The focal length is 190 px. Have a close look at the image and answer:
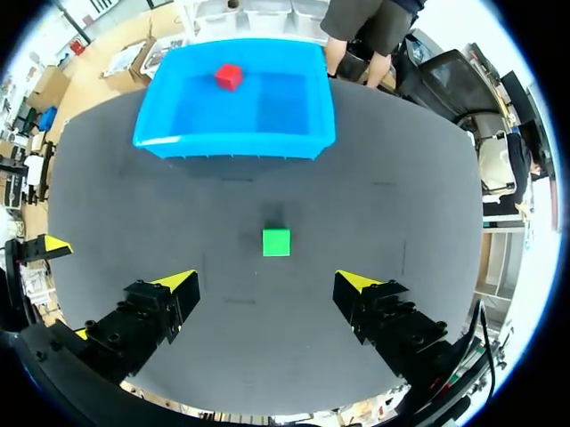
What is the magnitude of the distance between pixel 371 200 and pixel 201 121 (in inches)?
10.44

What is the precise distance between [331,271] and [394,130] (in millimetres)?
249

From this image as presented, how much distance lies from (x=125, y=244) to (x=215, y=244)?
0.507 feet

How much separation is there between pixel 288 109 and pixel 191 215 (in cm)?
19.4

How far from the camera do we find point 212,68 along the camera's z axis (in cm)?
22.5

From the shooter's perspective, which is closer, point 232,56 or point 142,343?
point 142,343

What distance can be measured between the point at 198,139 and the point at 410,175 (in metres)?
0.305

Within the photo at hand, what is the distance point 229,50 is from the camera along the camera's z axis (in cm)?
19.1

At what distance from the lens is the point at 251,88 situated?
0.240 metres

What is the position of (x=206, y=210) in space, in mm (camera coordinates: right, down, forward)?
(-86, 3, 228)

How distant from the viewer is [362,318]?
69mm

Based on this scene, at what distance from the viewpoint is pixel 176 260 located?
0.726 feet

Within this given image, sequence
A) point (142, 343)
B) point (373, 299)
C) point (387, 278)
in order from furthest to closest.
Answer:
point (387, 278) > point (373, 299) > point (142, 343)

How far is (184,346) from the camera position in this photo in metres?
0.212

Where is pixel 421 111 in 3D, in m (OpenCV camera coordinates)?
(0.301, -0.197, 0.258)

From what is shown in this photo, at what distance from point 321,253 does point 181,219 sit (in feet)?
0.616

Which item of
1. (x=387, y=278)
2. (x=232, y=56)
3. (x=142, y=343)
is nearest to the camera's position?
(x=142, y=343)

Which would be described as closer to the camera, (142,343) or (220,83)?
(142,343)

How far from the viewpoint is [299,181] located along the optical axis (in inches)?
9.29

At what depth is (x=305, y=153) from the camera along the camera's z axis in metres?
0.217

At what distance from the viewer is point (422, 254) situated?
0.238 m

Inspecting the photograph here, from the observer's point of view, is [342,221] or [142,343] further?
[342,221]

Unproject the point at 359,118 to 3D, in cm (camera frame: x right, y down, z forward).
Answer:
(13.2, -13.9, 24.8)
